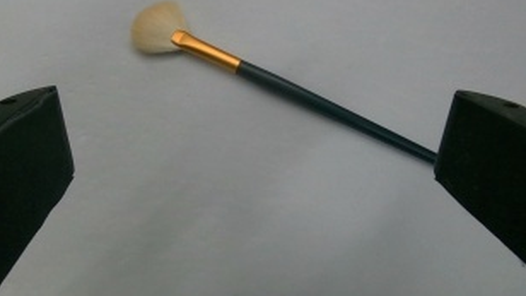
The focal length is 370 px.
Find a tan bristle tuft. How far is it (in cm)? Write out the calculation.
Position in the image: (161, 19)
Opposite edges: (132, 26), (187, 26)
Apparent size = 187 - 132 = 55 px
True size ≈ 2.7 cm
Depth = focal length × true size / apparent size = 370 × 2.7 / 55 = 18.2 cm
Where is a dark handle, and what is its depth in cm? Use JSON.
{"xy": [260, 77], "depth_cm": 17.6}
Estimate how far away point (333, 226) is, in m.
0.162
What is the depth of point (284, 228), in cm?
16.1
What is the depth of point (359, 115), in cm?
17.4
